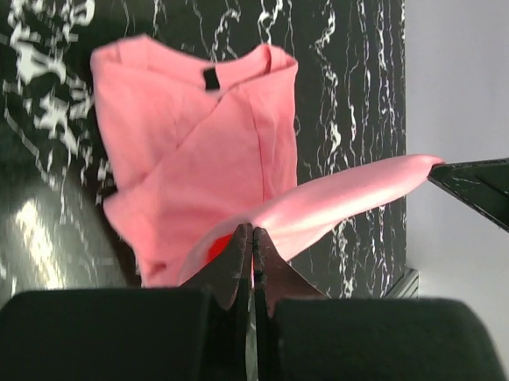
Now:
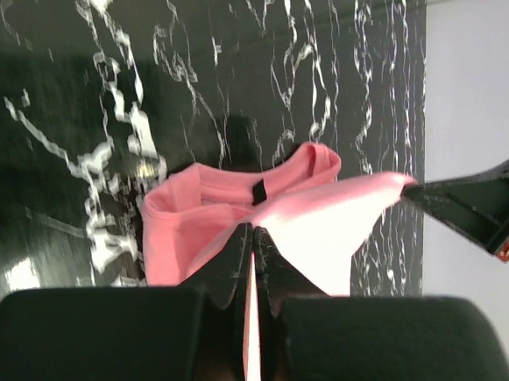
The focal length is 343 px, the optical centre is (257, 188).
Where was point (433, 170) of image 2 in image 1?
[415, 101]
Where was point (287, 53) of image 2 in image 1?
out of view
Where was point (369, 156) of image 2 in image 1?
[333, 64]
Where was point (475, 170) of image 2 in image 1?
[457, 100]
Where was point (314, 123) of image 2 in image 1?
[264, 11]
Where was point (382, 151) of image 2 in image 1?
[350, 65]
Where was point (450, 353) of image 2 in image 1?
on the gripper
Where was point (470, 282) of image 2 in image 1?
[454, 217]
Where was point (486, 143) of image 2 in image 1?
[468, 70]
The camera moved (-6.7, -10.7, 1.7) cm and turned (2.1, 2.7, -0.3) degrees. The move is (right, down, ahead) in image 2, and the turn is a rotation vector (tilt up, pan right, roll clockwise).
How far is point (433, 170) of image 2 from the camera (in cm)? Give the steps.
Same point in image 1: (415, 101)
Lens distortion: small
Corrected for the turn = (415, 101) rotated by (-2.1, -2.7, 0.3) degrees = (395, 117)
Disparity in y = 117 - 170 = -53 px
Pixels from centre = 117 - 188 = -71 px
Depth = (focal length · move down - pixels from centre · move ahead) / disparity = (343 · (-10.7) - (-71) · 1.7) / (-53) = (-3670.1 - (-120.7)) / (-53) = -3549.4 / (-53) = 67.0 cm
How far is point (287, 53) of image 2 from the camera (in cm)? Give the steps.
Same point in image 1: out of view, so can't triangulate
Depth by eye ≈ 30.3 cm
